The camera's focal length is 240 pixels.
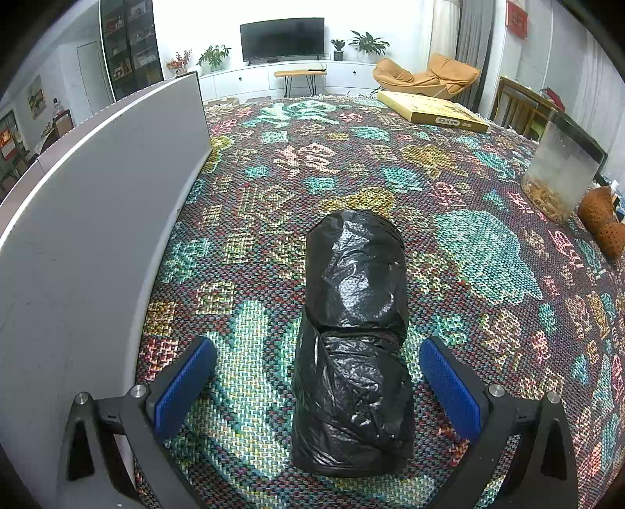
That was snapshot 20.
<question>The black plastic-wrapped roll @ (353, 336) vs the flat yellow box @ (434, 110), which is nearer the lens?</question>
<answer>black plastic-wrapped roll</answer>
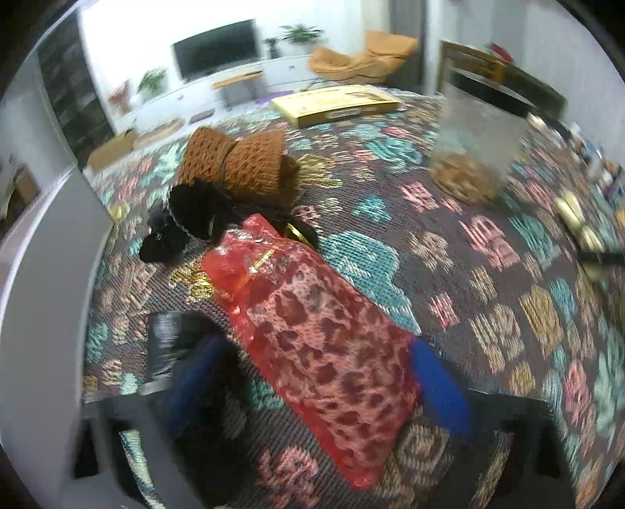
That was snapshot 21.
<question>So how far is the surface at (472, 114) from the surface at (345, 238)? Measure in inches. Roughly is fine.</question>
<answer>6</answer>
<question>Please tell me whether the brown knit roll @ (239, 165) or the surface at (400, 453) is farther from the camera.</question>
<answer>brown knit roll @ (239, 165)</answer>
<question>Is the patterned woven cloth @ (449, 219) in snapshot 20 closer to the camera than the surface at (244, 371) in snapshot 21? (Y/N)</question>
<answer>N</answer>
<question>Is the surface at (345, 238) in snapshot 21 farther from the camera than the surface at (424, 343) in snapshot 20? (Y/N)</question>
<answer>Y</answer>
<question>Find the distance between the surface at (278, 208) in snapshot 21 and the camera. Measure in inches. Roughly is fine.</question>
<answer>7</answer>
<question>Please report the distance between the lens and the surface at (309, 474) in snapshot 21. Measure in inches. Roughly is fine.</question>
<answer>4</answer>
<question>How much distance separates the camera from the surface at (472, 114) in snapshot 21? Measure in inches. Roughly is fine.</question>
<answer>5</answer>
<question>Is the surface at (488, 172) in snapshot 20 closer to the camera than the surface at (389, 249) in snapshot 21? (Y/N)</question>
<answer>N</answer>
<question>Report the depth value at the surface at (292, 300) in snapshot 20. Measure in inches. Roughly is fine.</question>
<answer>5</answer>
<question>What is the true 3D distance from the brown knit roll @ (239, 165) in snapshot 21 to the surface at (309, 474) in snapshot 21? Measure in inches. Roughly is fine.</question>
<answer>8</answer>
